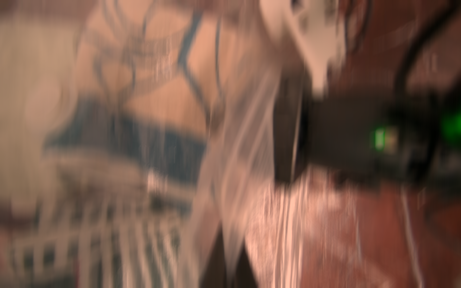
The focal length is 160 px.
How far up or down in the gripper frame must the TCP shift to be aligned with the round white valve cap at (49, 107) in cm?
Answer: 5.1 up
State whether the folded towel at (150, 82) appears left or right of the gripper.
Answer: left
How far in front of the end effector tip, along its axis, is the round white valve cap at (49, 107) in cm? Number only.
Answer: 7.6
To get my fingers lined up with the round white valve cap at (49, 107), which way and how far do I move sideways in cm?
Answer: 15.7 to the left
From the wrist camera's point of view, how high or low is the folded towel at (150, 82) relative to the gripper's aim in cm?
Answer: 6.6 up
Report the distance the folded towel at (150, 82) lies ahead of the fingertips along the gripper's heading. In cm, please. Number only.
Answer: 10.2
